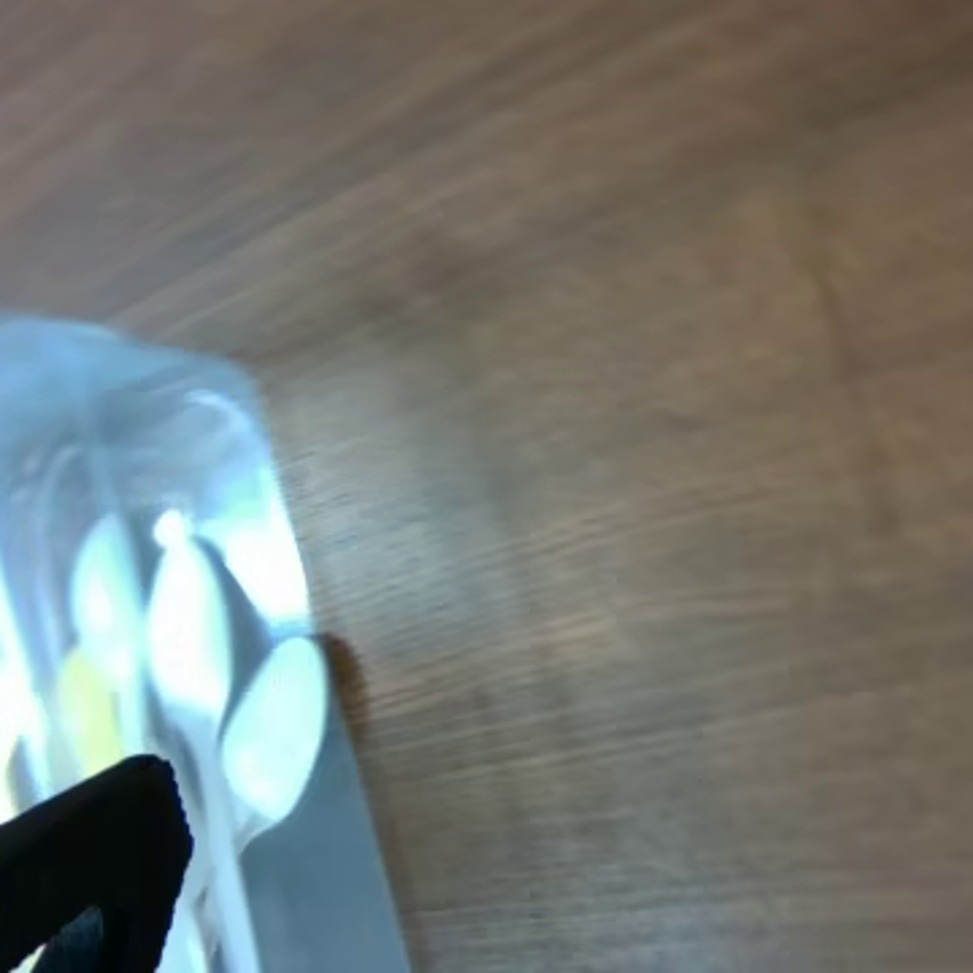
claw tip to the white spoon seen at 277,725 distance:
204 mm
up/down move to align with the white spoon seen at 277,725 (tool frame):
108 mm down
